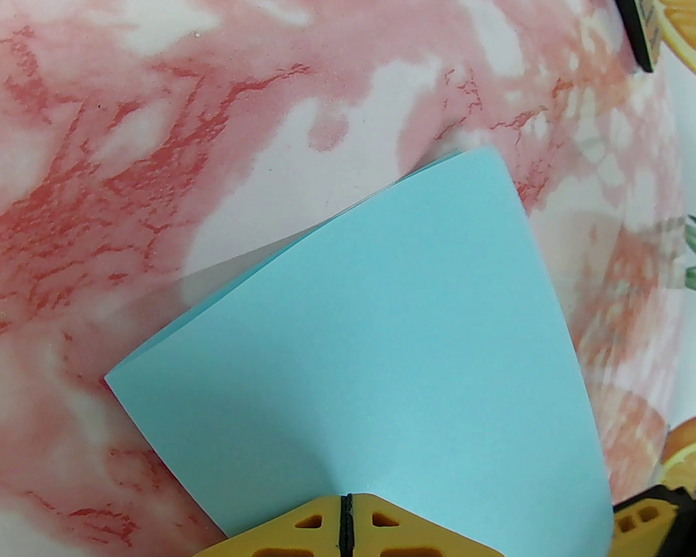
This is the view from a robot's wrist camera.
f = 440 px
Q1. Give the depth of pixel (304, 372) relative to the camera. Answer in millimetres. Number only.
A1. 82

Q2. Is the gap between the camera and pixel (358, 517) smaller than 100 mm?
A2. Yes.

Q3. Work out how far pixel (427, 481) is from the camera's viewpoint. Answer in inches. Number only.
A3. 4.2

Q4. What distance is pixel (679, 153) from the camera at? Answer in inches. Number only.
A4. 15.4

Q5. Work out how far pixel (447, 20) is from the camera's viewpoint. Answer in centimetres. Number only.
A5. 10.5

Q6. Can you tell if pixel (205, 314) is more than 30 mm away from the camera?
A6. Yes.

